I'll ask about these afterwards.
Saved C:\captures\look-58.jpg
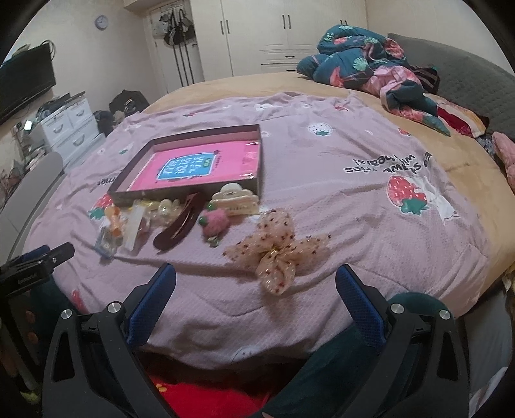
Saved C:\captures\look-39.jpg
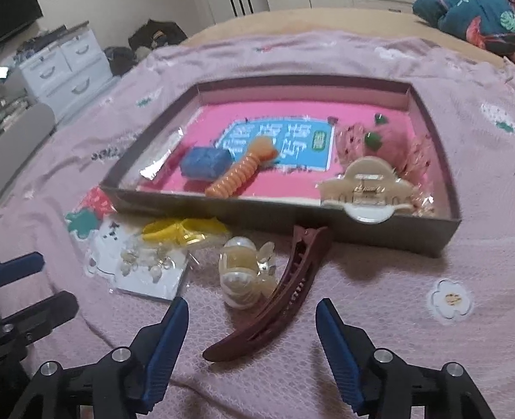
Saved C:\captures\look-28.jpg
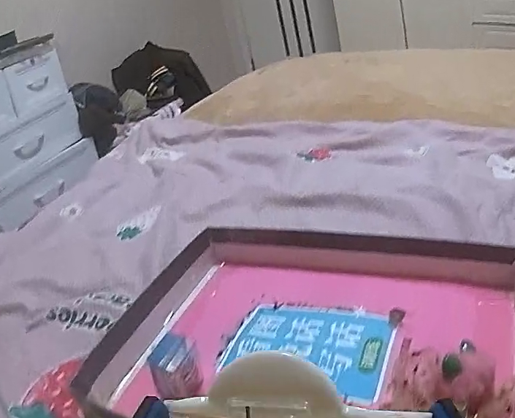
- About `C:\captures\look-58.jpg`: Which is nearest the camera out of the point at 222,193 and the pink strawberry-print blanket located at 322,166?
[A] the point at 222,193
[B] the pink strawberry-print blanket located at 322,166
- A
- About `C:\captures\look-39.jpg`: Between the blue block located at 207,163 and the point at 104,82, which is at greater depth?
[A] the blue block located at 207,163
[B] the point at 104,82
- B
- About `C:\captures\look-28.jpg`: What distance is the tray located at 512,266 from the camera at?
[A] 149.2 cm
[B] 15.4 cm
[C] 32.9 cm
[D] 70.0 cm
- C
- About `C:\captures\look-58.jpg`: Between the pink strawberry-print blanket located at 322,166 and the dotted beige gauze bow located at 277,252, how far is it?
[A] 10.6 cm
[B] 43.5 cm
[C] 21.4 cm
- C
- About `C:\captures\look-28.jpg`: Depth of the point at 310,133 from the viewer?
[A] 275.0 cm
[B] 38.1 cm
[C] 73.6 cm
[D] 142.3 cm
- C
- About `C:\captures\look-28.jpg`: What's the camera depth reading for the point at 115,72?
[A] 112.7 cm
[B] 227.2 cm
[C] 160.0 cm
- B
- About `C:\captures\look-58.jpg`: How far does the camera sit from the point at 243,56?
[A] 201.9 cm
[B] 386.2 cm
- A
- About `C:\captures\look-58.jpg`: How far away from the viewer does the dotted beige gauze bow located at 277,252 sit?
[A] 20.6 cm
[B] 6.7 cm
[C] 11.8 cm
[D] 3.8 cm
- A
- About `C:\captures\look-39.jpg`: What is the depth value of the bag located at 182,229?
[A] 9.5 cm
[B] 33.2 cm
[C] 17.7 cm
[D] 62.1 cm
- C
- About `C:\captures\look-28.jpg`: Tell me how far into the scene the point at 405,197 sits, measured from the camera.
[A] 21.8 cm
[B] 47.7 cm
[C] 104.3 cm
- B
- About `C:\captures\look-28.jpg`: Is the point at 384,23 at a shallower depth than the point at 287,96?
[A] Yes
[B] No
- B
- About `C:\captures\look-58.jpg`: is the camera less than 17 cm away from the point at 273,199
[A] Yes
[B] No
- B
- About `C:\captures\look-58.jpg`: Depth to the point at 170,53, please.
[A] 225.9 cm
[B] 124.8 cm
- A
